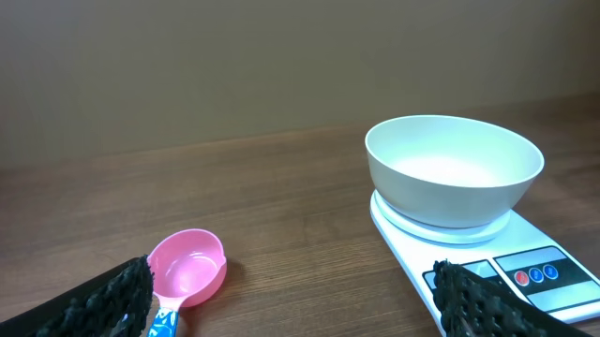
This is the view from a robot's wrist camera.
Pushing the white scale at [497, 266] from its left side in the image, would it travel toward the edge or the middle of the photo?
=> the edge
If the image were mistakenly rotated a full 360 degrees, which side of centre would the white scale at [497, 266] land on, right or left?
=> right
